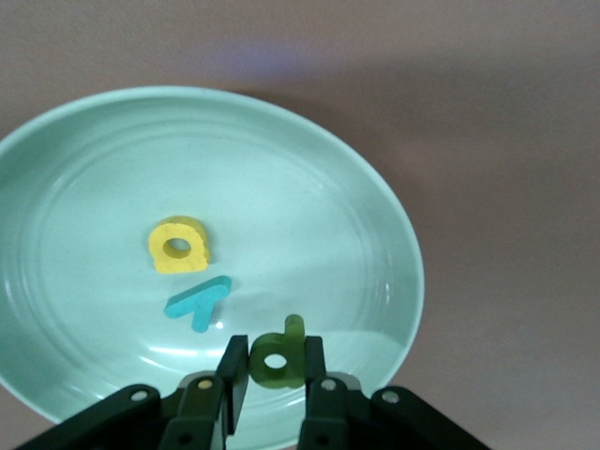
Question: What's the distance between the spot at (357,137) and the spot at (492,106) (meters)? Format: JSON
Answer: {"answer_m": 0.058}

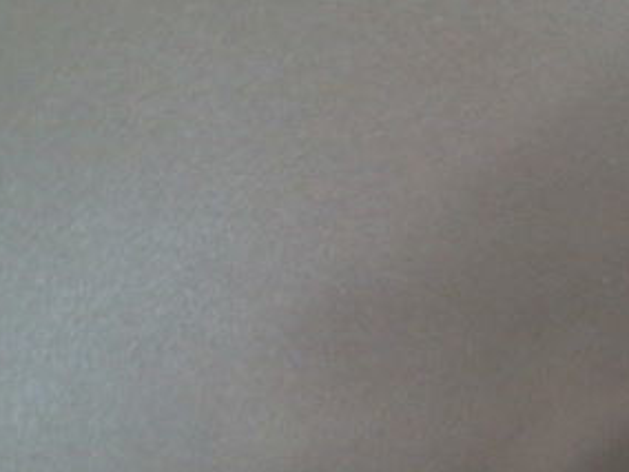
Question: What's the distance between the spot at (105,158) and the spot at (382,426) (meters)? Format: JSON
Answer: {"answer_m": 0.084}

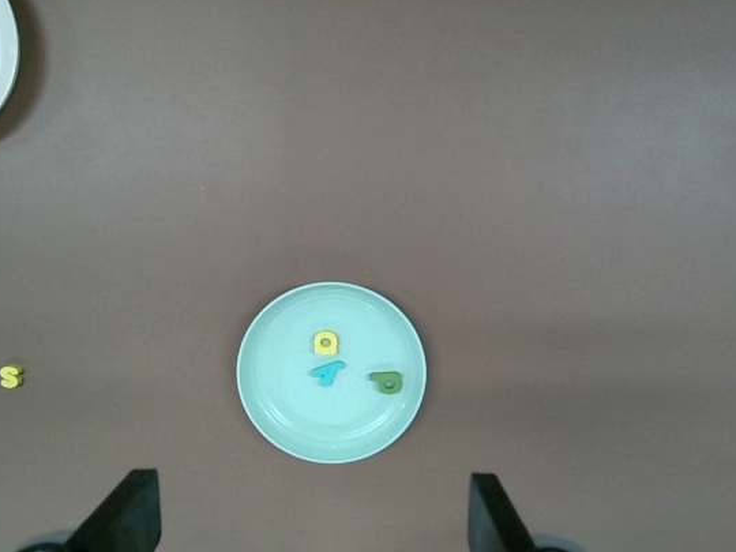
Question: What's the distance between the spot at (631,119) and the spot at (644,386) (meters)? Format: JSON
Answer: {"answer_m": 0.286}

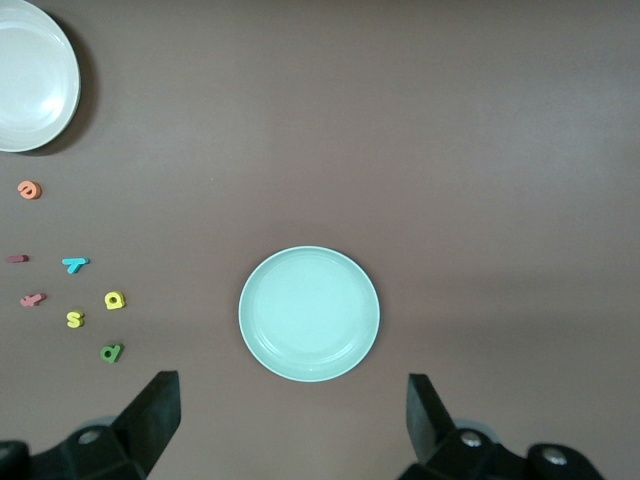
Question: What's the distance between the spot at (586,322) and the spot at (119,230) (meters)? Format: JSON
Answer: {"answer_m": 0.693}

